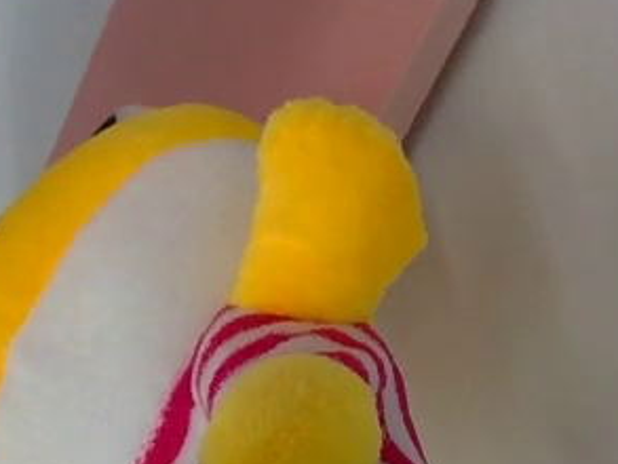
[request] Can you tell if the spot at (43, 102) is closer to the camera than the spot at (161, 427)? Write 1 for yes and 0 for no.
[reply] 0
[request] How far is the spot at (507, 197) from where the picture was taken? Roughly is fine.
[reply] 25 cm
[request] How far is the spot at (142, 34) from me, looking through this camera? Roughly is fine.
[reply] 36 cm
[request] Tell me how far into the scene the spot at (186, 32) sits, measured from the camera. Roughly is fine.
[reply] 33 cm
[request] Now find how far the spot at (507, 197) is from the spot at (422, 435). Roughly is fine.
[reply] 8 cm
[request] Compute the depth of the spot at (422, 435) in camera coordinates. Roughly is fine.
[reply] 25 cm
